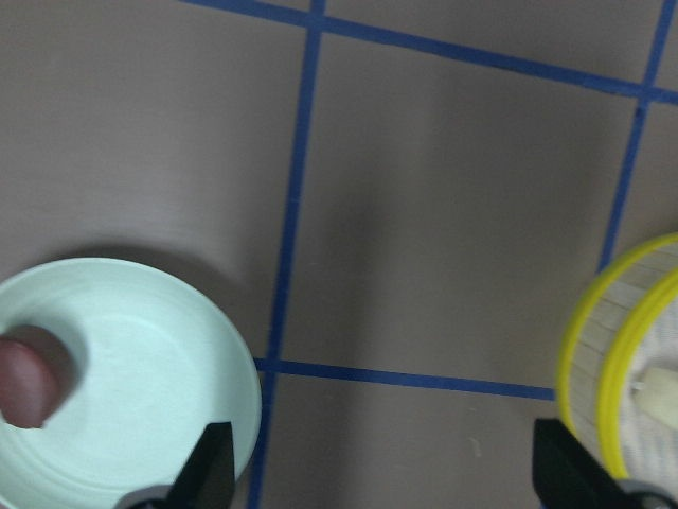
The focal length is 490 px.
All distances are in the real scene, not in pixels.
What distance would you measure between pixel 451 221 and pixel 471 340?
0.095 m

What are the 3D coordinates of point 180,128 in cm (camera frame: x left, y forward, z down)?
(10.8, 32.5, -8.3)

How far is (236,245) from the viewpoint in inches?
13.51

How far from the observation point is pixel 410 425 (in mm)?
385

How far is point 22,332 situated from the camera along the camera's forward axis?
0.315 m

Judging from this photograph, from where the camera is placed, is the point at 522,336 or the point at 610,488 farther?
the point at 522,336

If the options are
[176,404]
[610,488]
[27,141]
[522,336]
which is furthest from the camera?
[522,336]

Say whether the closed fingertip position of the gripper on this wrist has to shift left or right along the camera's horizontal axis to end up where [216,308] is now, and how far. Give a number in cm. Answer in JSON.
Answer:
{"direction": "left", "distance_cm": 9.5}

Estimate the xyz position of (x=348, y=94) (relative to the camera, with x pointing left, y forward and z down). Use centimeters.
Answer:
(-0.3, 33.5, -10.8)

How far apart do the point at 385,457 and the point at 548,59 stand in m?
0.322

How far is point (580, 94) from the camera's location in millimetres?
354

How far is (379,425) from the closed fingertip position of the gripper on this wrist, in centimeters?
23.4

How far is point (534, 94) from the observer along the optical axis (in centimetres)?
35.0

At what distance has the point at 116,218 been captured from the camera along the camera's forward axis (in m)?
0.330

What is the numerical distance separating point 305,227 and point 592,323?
0.724 ft

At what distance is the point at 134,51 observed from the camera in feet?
1.028

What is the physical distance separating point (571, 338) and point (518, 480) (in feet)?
0.431

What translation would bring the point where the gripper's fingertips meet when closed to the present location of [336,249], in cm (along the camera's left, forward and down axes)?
(1.7, 19.2, -6.1)

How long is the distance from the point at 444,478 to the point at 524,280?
17.3cm

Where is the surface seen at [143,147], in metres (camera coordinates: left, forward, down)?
(0.133, 0.324, -0.070)

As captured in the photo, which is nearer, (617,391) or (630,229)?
(617,391)

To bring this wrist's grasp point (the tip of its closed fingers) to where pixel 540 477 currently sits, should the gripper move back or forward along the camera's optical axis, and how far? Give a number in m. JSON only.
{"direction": "back", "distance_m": 0.019}

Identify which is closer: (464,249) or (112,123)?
(112,123)

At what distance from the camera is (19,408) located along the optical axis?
306 mm

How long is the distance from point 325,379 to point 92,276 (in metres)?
0.178

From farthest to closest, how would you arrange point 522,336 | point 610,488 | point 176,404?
point 522,336, point 176,404, point 610,488

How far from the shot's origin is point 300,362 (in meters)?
0.365
